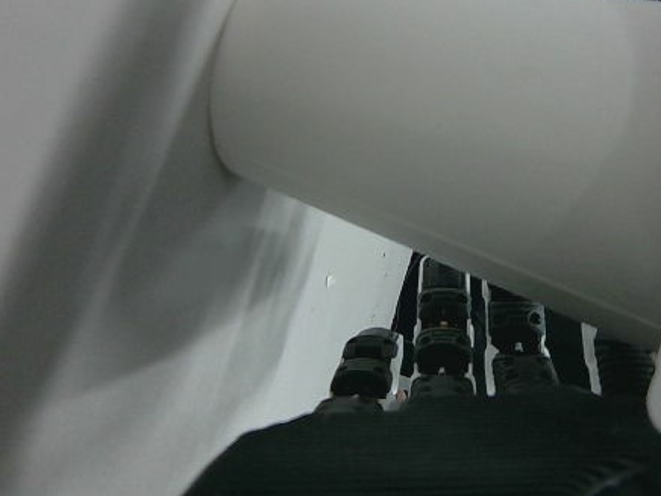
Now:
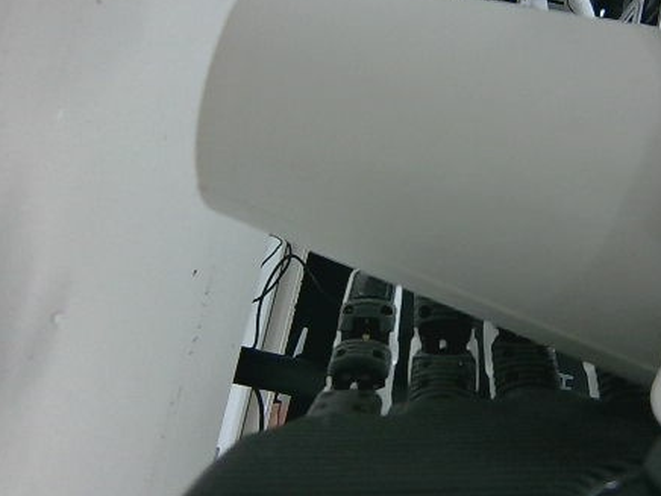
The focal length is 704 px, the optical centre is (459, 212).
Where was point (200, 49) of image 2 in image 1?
hidden
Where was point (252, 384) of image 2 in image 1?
hidden
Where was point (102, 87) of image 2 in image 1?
hidden
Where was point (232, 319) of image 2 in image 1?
[391, 303]
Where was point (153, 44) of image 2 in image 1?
hidden
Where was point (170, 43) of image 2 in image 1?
hidden
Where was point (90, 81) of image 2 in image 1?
hidden
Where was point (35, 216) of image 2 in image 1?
hidden
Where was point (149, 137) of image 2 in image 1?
hidden
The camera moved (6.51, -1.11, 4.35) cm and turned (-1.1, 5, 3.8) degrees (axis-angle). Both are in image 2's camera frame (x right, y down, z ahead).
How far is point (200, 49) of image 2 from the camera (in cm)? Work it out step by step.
In image 1: hidden, so can't triangulate
Estimated depth ≈ 33.6 cm
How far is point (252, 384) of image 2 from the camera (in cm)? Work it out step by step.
In image 1: hidden, so can't triangulate
Estimated depth ≈ 61.8 cm
